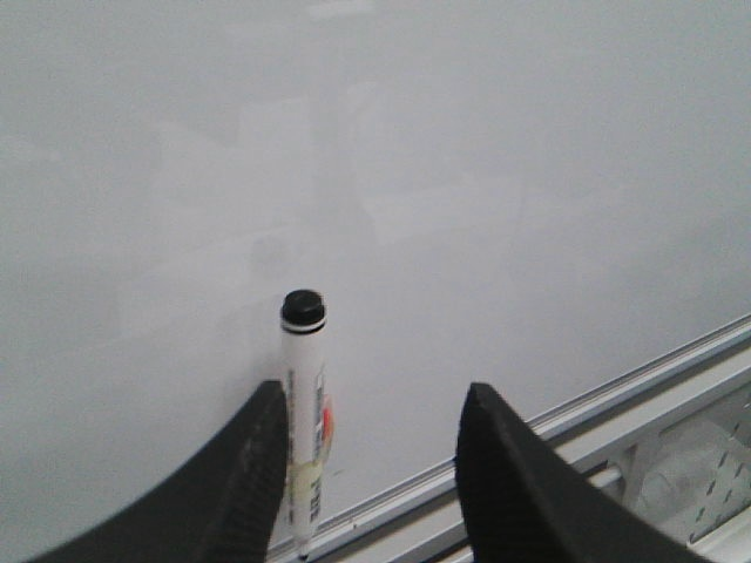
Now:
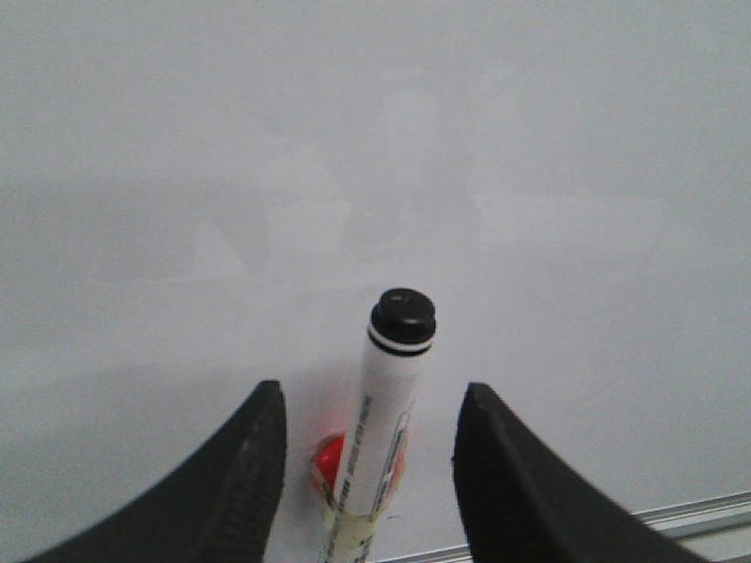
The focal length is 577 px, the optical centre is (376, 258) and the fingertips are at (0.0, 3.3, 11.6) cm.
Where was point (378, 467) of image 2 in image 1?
[310, 421]
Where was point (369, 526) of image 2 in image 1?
[314, 469]
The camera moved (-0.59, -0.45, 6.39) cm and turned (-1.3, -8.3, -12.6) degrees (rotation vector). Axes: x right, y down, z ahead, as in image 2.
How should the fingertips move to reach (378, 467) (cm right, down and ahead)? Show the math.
In image 1: (310, 421)
Lens distortion: small
Corrected for the turn = (310, 421) rotated by (1.3, 8.3, 12.6) degrees = (361, 397)
Shift in y = 397 − 467 = -70 px
Pixels from centre = 397 − 258 = 139 px
Depth = (focal length × move down − pixels from centre × move ahead) / shift = (577 × (-0.45) − 139 × 6.39) / (-70) = (-259.65 − 888.21) / (-70) = -1147.86 / (-70) = 16.4 cm
Right of the camera = (x − centre x) × depth / focal length = (378 − 376) × 16.4 / 577 = 0.1 cm
Down from the camera = (y − centre y) × depth / focal length = (467 − 258) × 16.4 / 577 = 5.9 cm
Offset = (right, down, depth) − fingertips = (0.1, 5.9, 16.4) − (0.0, 3.3, 11.6) = (0.1, 2.6, 4.8) cm
If I closed now, would that point be between the fingertips? no
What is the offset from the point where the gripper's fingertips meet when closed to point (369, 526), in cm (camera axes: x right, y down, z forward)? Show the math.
In image 1: (314, 469)
Lens distortion: small
Corrected for the turn = (314, 469) rotated by (1.3, 8.3, 12.6) degrees = (355, 443)
Shift in y = 443 − 526 = -83 px
Pixels from centre = 443 − 258 = 185 px
Depth = (focal length × move down − pixels from centre × move ahead) / shift = (577 × (-0.45) − 185 × 6.39) / (-83) = (-259.65 − 1182.15) / (-83) = -1441.8 / (-83) = 17.4 cm
Right of the camera = (x − centre x) × depth / focal length = (369 − 376) × 17.4 / 577 = -0.2 cm
Down from the camera = (y − centre y) × depth / focal length = (526 − 258) × 17.4 / 577 = 8.1 cm
Offset = (right, down, depth) − fingertips = (-0.2, 8.1, 17.4) − (0.0, 3.3, 11.6) = (-0.2, 4.8, 5.8) cm
If I closed now, would that point be between the fingertips? no
